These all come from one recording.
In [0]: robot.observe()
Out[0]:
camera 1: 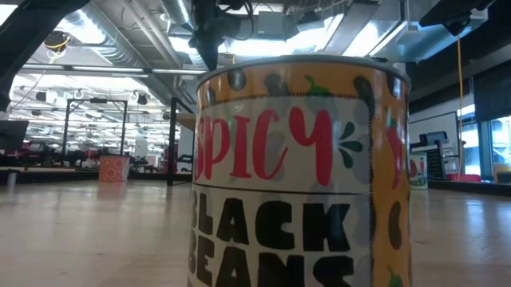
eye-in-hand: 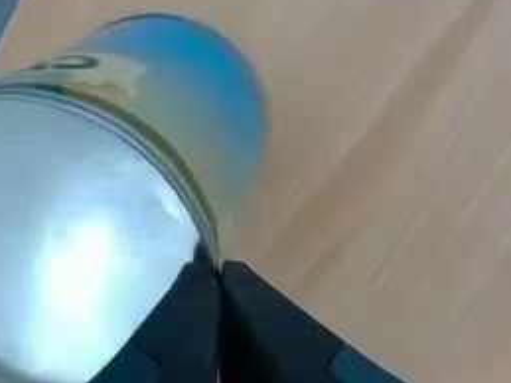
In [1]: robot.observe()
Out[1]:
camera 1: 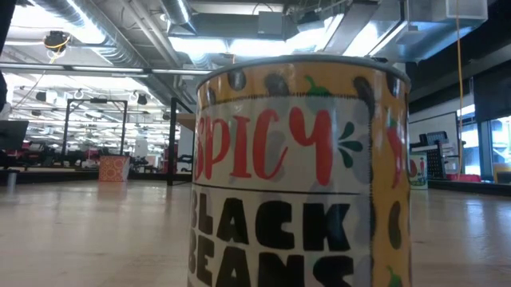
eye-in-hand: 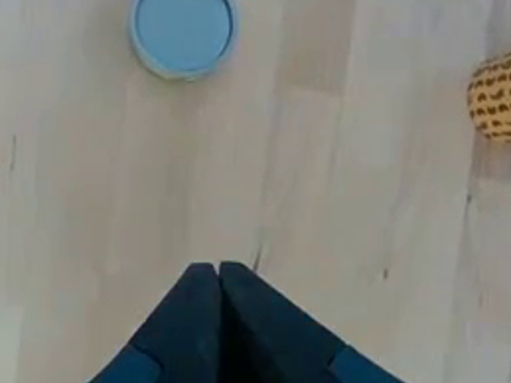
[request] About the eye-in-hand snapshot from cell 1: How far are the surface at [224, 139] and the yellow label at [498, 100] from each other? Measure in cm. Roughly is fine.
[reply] 17cm
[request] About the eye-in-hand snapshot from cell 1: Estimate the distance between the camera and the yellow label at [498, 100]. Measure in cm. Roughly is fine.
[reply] 43cm
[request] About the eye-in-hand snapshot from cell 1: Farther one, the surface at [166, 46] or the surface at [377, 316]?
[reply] the surface at [377, 316]
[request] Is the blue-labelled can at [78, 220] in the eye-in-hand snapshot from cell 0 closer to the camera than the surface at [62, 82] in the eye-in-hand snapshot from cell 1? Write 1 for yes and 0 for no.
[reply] 1
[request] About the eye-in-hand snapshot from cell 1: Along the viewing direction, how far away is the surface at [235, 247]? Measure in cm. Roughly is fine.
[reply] 42cm
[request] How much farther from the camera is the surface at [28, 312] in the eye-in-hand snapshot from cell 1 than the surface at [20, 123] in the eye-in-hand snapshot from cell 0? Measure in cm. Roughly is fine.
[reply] 28cm
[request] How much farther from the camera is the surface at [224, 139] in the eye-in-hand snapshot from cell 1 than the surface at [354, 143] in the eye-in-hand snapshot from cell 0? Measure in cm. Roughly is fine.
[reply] 19cm
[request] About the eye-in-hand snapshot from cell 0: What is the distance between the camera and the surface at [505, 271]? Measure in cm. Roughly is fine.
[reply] 38cm
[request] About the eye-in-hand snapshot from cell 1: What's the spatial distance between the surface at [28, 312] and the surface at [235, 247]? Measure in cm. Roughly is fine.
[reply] 14cm
